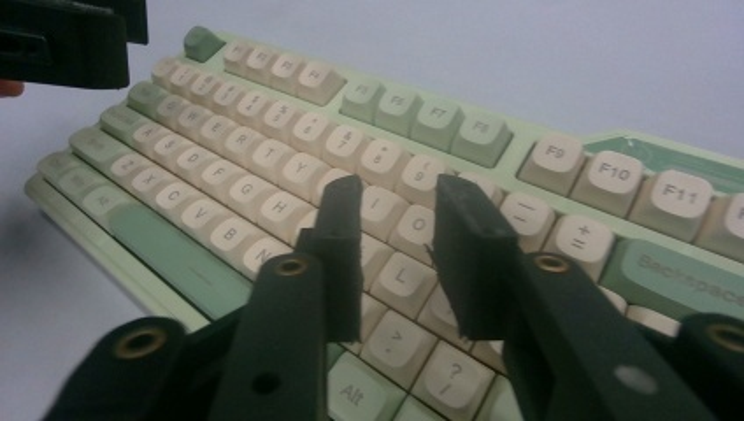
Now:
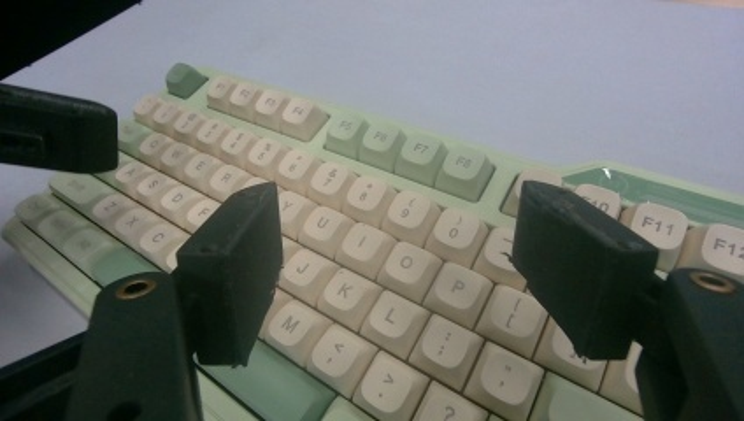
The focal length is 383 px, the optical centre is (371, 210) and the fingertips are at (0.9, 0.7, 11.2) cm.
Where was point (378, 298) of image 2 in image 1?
[389, 258]
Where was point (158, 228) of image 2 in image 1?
[174, 187]
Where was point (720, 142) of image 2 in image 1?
out of view
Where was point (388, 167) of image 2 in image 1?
[404, 132]
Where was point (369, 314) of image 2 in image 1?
[379, 274]
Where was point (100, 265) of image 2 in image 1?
[117, 220]
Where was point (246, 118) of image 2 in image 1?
[261, 81]
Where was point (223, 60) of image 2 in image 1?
[240, 26]
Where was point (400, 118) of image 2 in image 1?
[416, 83]
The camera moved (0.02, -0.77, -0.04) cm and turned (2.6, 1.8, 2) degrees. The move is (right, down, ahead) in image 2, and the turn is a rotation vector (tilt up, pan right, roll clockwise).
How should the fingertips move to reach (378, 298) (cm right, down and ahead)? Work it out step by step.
Same point in image 1: (389, 258)
Lens distortion: small
Corrected for the turn = (389, 258) rotated by (-2.6, -1.8, -2) degrees = (379, 275)
Shift in y = 275 - 298 = -23 px
Pixels from centre = 275 - 210 = 65 px
Depth = (focal length * move down - pixels from centre * move ahead) / shift = (383 * (-0.77) - 65 * (-0.04)) / (-23) = (-294.91 - (-2.6)) / (-23) = -292.31 / (-23) = 12.7 cm
Right of the camera = (x - centre x) * depth / focal length = (378 - 371) * 12.7 / 383 = 0.2 cm
Down from the camera = (y - centre y) * depth / focal length = (298 - 210) * 12.7 / 383 = 2.9 cm
Offset = (right, down, depth) - fingertips = (0.2, 2.9, 12.7) - (0.9, 0.7, 11.2) = (-0.7, 2.2, 1.5) cm
Would closing now pinch that exact spot? no
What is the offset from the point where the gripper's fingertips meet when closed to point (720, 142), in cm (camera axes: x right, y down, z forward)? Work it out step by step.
Same point in image 1: out of view, so can't triangulate
Depth by eye: about 18.1 cm
Right of the camera: about 16.7 cm
Down from the camera: about -3.2 cm
Offset = (right, down, depth) - fingertips = (16.7, -3.2, 18.1) - (0.9, 0.7, 11.2) = (15.8, -3.9, 6.9) cm
Would closing now pinch that exact spot? no
